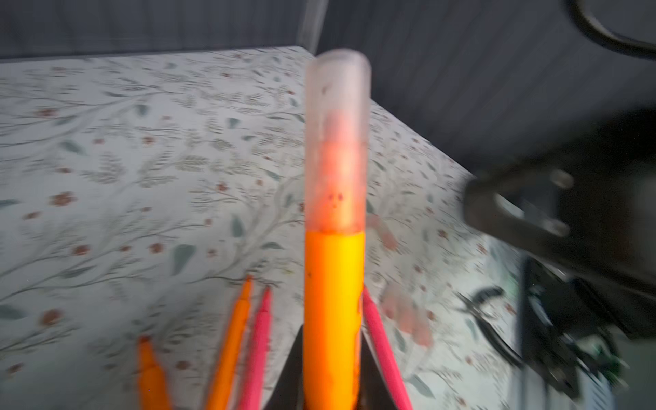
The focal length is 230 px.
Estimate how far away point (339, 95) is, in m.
0.049
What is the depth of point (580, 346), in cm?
32.3
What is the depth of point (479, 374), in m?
0.260
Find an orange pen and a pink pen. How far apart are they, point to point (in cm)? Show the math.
Orange pen: pixel (338, 86), depth ~ 4.9 cm
Pink pen: pixel (370, 308), depth ~ 25.1 cm
Gap in the image plane ~ 13.6 cm
Depth gap = 25.1 - 4.9 = 20.2 cm
Distance = sqrt(gap in the image plane**2 + depth gap**2) = sqrt(13.6**2 + 20.2**2) = 24.4 cm
